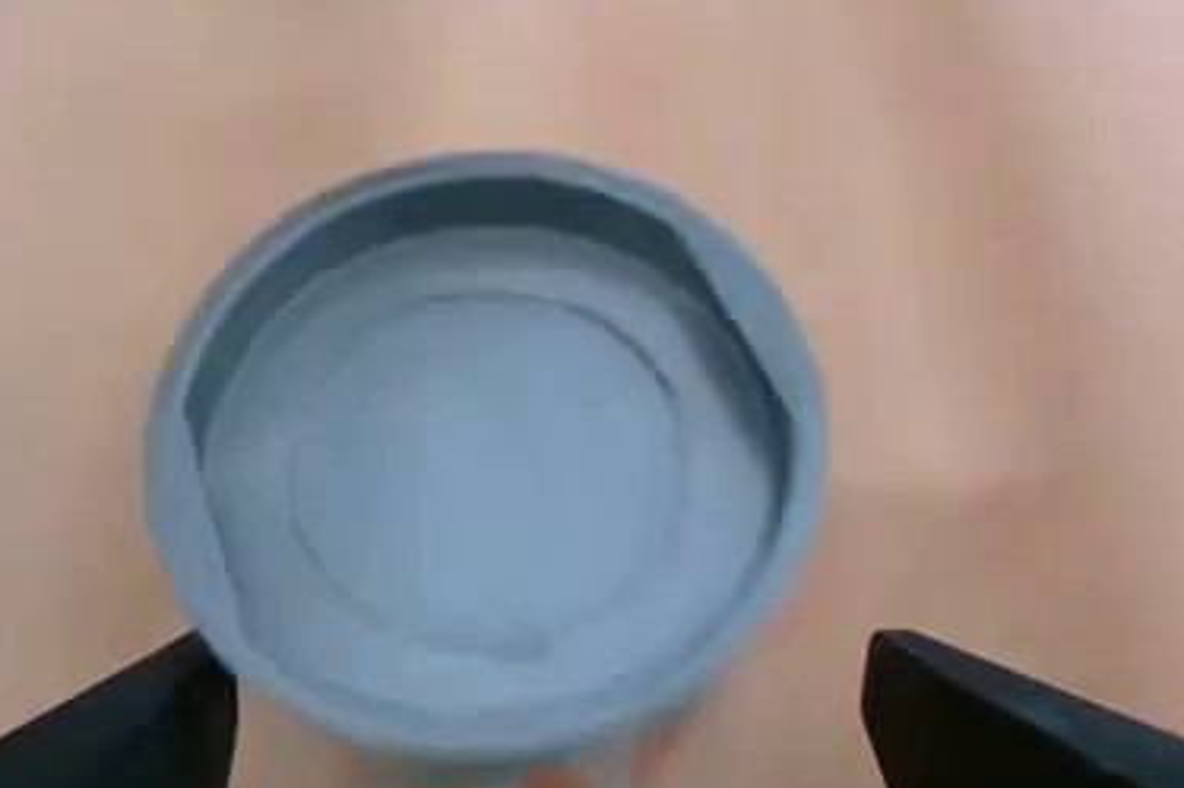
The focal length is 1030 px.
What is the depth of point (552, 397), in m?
0.094
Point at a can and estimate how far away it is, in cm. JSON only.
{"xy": [495, 501], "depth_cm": 9.1}
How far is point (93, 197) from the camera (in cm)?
18.3
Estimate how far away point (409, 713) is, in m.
0.082
